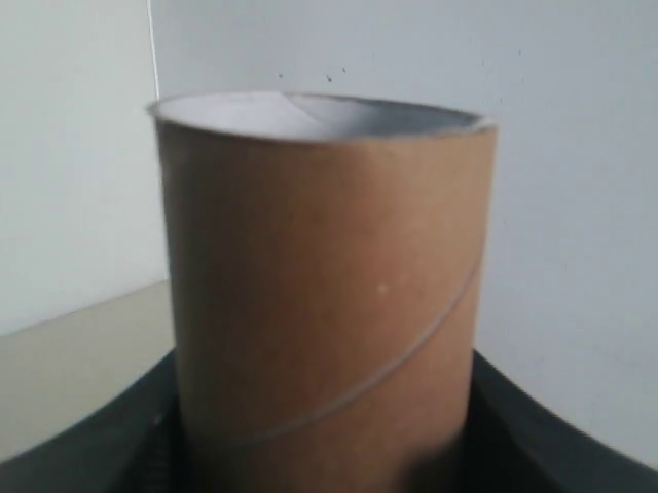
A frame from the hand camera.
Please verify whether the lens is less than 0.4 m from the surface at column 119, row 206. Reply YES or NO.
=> NO
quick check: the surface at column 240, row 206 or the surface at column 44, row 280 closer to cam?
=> The surface at column 240, row 206
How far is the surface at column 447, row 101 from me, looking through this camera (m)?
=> About 0.576 m
